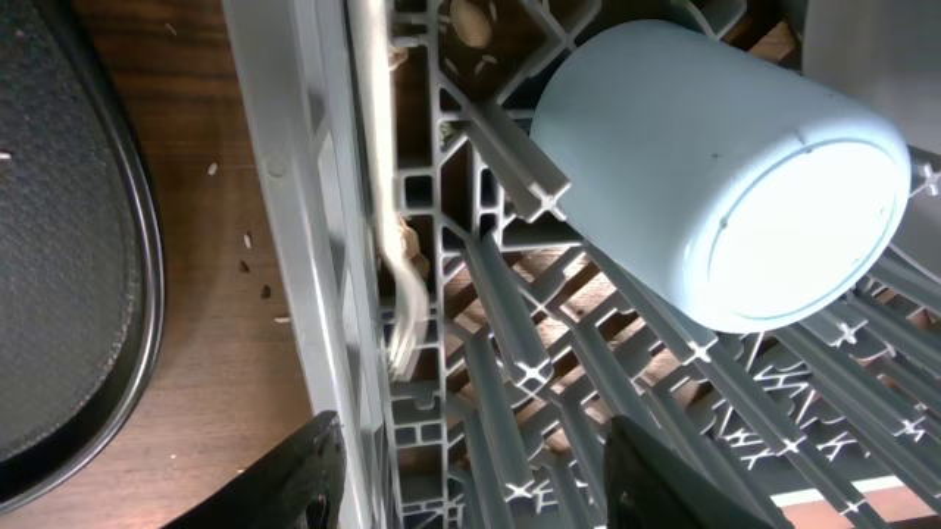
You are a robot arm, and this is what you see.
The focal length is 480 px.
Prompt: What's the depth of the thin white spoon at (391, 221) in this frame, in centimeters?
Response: 19

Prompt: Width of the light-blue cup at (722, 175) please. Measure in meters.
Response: 0.06

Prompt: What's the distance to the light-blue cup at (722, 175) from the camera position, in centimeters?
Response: 10

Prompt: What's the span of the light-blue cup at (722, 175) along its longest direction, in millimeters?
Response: 104

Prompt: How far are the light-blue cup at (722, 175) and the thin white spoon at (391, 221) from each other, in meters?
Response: 0.12

